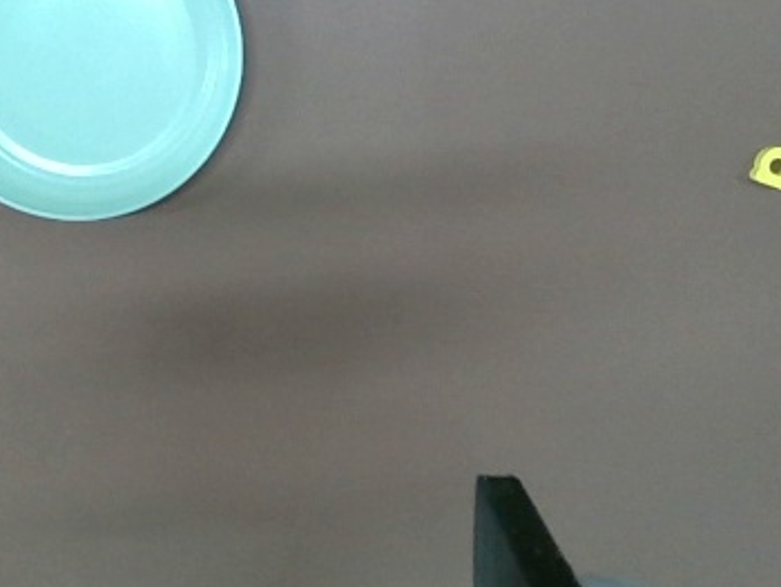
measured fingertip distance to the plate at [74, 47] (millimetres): 392
